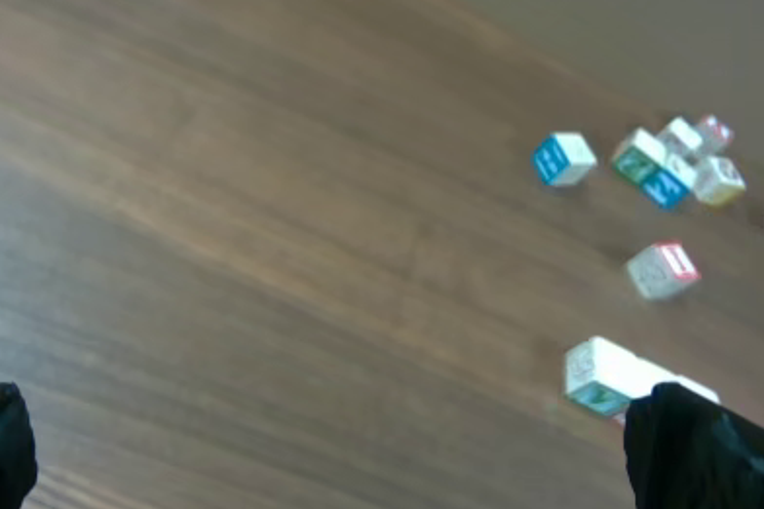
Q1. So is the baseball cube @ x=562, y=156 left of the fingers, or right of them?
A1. Right

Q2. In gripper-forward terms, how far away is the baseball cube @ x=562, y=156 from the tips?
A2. 37.9 centimeters

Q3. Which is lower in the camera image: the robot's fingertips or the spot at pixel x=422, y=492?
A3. The spot at pixel x=422, y=492

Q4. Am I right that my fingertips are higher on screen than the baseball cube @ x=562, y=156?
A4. No

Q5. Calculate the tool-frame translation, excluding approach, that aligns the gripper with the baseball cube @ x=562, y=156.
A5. Right 17.1 centimeters / down 11.5 centimeters

